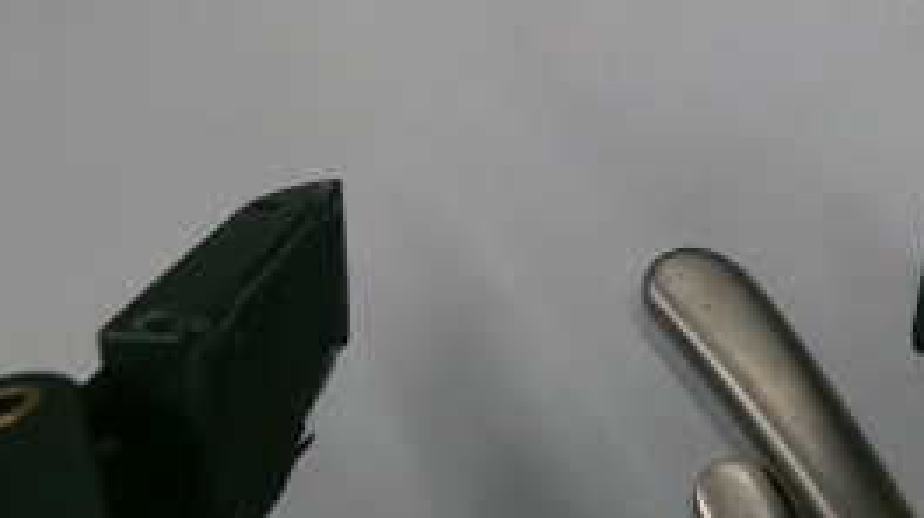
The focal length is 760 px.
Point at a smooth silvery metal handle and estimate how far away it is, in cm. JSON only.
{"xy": [719, 316], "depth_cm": 12.6}
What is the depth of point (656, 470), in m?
0.12
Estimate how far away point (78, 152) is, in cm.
16.3
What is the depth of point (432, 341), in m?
0.13
